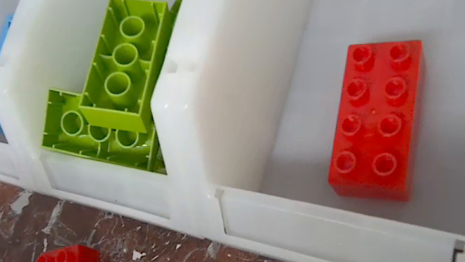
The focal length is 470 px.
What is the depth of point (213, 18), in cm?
18.7
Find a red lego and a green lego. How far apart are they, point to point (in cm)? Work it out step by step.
Red lego: pixel (379, 91), depth ≈ 20.5 cm
Green lego: pixel (121, 77), depth ≈ 23.5 cm
Gap in the image plane ≈ 11.9 cm
Depth gap = 23.5 - 20.5 = 3.0 cm
Straight-line distance = sqrt(gap in the image plane^2 + depth gap^2) = sqrt(11.9^2 + 3.0^2) = 12.3 cm
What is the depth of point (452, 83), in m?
0.209
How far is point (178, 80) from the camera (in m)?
0.186
